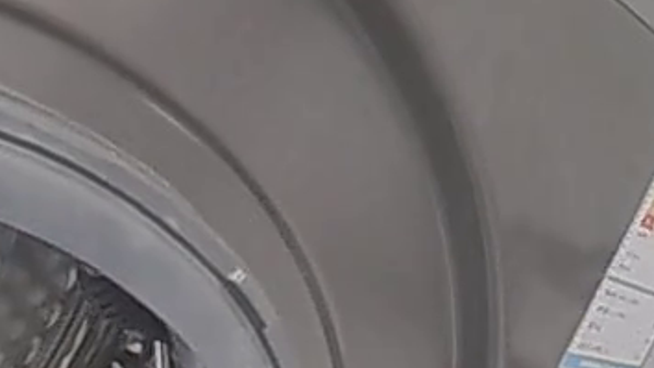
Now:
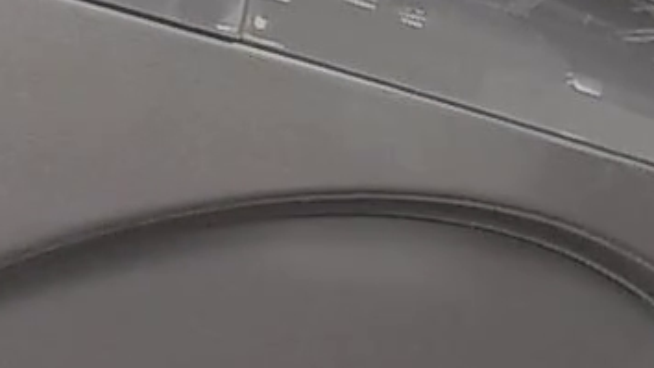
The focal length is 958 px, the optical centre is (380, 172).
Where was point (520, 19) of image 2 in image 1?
out of view
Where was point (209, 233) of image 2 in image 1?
out of view
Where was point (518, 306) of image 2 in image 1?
out of view
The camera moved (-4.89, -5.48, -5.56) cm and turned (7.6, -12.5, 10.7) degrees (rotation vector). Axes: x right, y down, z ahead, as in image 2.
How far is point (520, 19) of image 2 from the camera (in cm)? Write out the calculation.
Match in image 1: out of view, so can't triangulate
Depth ≈ 22.3 cm
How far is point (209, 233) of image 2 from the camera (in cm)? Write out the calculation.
Match in image 1: out of view, so can't triangulate
Depth ≈ 20.2 cm
